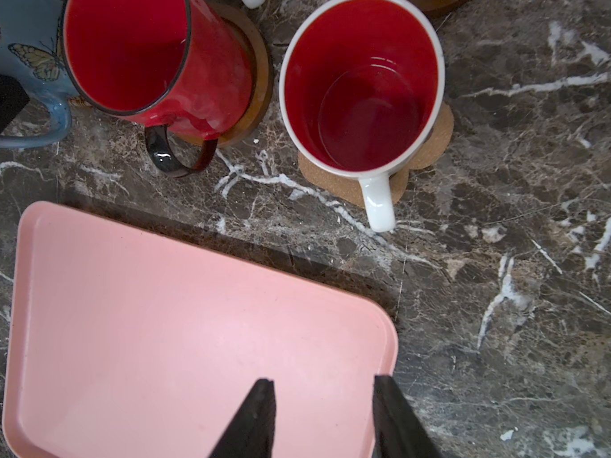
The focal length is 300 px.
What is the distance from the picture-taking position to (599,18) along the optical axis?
0.608 ft

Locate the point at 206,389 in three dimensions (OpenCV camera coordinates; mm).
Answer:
(-92, 140, 291)

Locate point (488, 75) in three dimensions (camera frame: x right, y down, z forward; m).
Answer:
(0.133, -0.104, 0.206)

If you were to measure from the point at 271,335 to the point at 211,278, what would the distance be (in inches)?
2.85

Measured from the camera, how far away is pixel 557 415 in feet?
0.703

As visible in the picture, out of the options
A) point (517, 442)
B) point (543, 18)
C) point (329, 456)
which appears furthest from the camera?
point (329, 456)

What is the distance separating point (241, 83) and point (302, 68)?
69 mm

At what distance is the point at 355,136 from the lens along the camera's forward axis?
0.226 m

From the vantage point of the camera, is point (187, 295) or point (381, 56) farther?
point (187, 295)

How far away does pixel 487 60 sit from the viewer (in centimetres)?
20.6

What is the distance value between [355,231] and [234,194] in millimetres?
111

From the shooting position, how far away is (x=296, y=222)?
10.07 inches

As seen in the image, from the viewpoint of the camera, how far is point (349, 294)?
0.764 feet

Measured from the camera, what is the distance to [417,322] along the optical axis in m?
0.236

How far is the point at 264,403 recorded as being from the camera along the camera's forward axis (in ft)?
0.267

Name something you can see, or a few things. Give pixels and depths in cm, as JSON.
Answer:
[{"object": "red mug", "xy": [156, 49], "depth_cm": 24.2}]

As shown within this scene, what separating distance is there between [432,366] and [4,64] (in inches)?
14.63

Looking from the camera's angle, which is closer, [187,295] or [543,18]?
[543,18]
